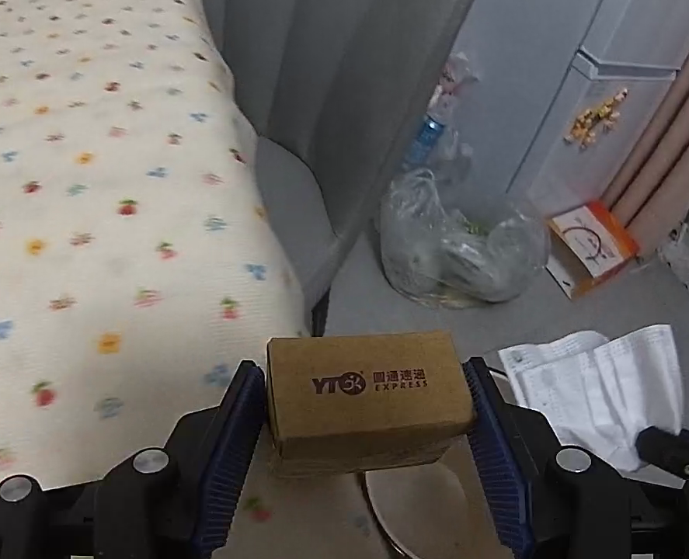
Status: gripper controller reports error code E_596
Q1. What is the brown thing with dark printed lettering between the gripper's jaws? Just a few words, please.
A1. A small cardboard box

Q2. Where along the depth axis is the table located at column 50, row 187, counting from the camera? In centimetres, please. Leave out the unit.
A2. 16

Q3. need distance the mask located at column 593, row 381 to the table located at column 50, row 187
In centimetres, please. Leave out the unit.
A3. 27

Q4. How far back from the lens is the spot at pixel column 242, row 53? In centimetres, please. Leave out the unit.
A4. 61

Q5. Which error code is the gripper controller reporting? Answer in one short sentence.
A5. The gripper controller is reporting error code E_596.

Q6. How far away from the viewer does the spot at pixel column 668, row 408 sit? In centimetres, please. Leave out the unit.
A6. 20

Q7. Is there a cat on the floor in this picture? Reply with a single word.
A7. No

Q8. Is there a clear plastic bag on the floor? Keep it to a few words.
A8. Yes, there is one.

